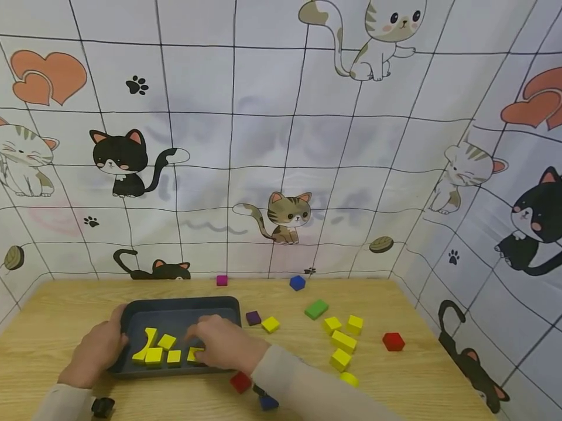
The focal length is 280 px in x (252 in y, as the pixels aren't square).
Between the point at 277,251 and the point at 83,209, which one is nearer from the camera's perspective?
the point at 83,209

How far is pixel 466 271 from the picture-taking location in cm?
59.6

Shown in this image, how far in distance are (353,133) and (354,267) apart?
434 mm

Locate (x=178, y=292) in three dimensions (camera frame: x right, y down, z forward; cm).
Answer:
(-27.1, 24.3, 70.9)

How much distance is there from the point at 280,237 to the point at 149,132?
0.402 meters

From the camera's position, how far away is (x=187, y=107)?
0.489 metres

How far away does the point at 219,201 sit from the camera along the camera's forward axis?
2.043ft

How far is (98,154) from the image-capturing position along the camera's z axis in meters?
0.503

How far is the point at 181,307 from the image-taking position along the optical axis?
0.661 metres

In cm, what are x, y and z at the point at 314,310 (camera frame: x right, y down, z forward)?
(8.1, 27.6, 70.5)

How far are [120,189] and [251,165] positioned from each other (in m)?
0.288

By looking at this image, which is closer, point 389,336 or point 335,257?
point 389,336

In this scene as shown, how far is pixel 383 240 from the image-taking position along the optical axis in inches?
31.06

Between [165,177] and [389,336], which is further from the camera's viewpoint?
[389,336]

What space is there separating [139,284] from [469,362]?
0.772 meters

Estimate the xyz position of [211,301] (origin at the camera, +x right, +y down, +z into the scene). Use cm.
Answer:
(-17.9, 26.2, 70.1)

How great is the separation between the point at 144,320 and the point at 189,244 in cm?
21.7

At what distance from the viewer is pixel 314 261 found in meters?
0.781

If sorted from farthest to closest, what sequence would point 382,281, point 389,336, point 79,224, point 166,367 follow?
point 382,281 > point 389,336 > point 79,224 > point 166,367

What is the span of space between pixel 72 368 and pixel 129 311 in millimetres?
211

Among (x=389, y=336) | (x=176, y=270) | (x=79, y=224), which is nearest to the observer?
(x=79, y=224)

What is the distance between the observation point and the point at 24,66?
1.252 feet

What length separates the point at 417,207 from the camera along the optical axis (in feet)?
2.358
